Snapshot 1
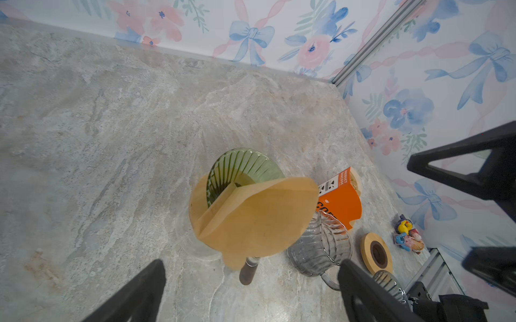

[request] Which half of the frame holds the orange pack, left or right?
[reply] right
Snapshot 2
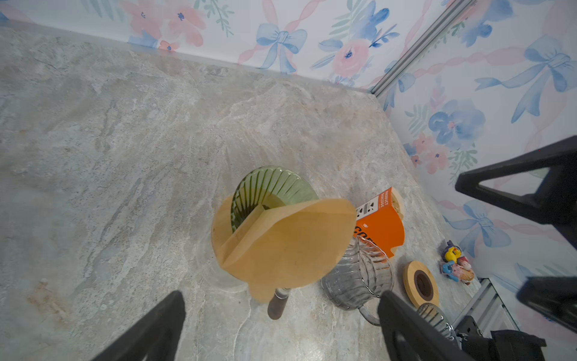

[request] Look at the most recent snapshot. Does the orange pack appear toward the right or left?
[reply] right
